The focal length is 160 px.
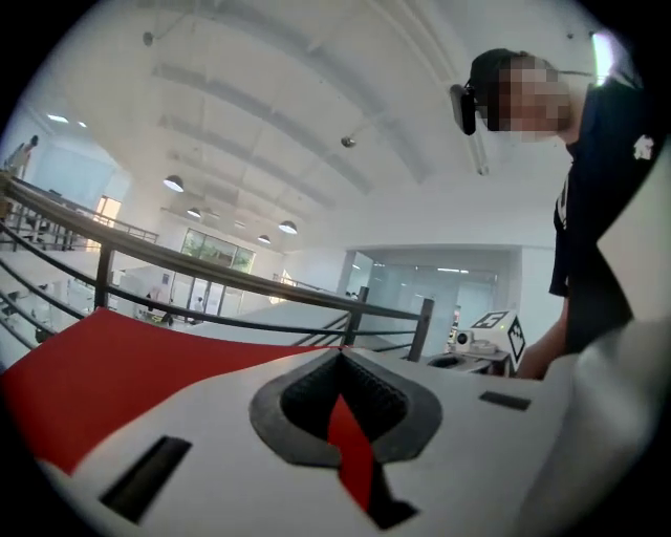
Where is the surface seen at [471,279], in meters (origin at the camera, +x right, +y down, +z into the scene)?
(3.394, 0.272, 3.284)

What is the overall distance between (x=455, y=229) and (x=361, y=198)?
8.172ft

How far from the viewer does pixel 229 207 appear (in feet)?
17.791

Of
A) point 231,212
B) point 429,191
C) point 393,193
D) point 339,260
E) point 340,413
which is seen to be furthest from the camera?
point 231,212

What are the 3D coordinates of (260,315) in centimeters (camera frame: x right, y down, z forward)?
(-102.0, 62.2, 195.2)

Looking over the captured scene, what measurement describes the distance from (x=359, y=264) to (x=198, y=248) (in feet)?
20.615

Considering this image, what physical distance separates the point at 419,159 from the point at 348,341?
3112mm

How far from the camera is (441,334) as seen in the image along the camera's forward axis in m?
3.216

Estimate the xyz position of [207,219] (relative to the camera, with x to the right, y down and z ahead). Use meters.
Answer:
(-5.199, -1.972, 5.149)

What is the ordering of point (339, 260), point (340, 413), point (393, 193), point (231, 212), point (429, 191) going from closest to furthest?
point (340, 413) → point (429, 191) → point (393, 193) → point (339, 260) → point (231, 212)

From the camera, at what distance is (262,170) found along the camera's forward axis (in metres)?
3.478

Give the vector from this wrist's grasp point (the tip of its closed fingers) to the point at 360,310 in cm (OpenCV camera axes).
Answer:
(17.1, 27.1, 107.2)

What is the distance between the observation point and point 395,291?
444.3 centimetres

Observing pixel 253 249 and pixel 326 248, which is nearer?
pixel 326 248

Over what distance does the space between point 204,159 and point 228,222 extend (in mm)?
2684

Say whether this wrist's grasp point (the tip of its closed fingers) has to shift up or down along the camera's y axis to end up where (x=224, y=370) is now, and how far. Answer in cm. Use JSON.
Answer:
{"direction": "down", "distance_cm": 25.4}

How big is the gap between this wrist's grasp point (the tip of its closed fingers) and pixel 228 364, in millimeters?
530

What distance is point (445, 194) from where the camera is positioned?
224.8 centimetres

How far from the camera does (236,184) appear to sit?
412.7 cm

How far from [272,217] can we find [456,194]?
6.000m

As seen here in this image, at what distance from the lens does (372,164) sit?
2.846 m

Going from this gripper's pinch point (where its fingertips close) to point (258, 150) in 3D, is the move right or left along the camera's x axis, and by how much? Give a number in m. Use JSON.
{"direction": "left", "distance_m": 1.885}

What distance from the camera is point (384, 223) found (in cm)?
313.4

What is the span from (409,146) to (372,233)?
5.964 ft

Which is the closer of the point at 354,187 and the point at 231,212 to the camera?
the point at 354,187

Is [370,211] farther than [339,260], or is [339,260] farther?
[339,260]

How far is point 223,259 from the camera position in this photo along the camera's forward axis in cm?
569.2
